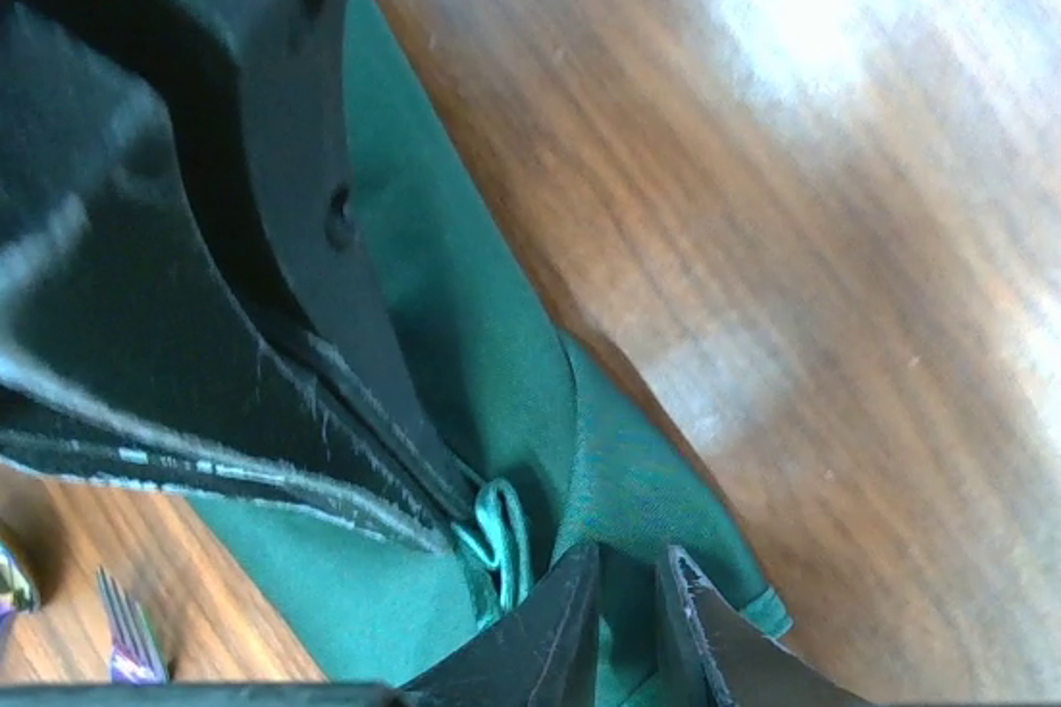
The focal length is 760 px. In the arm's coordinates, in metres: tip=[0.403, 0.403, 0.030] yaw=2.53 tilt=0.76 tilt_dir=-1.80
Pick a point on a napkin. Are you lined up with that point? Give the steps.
Napkin: pixel (636, 478)
Where the gripper would land, going straight down: (626, 558)
Gap right in the picture ~ 0.001 m
Gap up in the picture ~ 0.016 m
Picture right, in the arm's axes = (cos(yaw), sin(yaw)) = (cos(2.53), sin(2.53)) = (-0.819, 0.574)
Picture up, in the arm's axes = (-sin(yaw), cos(yaw)) = (-0.574, -0.819)
Move = gap right * picture right + gap up * picture up = 0.001 * (-0.819, 0.574) + 0.016 * (-0.574, -0.819) = (-0.010, -0.013) m
New position = tip + move = (0.403, 0.403) + (-0.010, -0.013) = (0.393, 0.390) m
Distance to move = sqrt((-0.010)**2 + (-0.013)**2) = 0.016 m
Lined up (within 0.02 m)? 0.016 < 0.02, so yes
